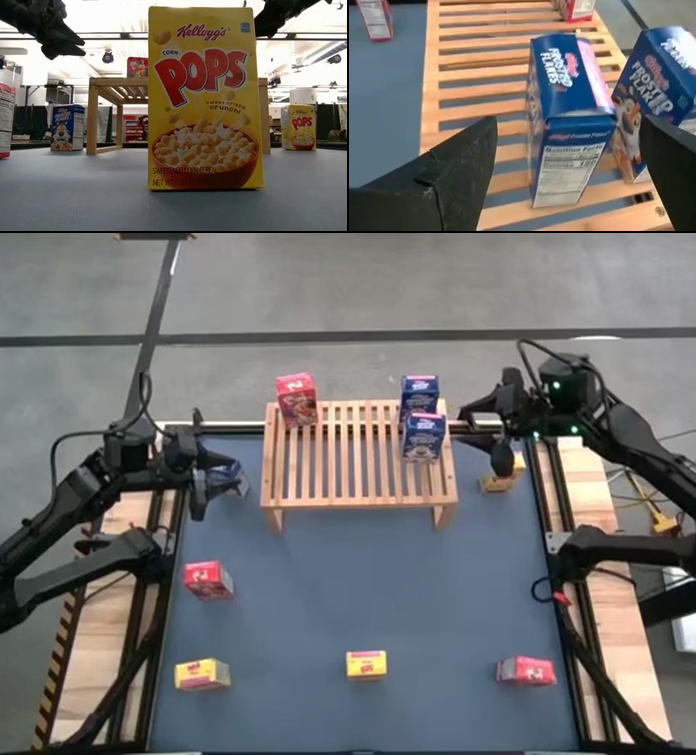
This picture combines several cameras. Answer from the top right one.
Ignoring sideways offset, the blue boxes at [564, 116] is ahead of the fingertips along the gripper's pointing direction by 3.4 cm.
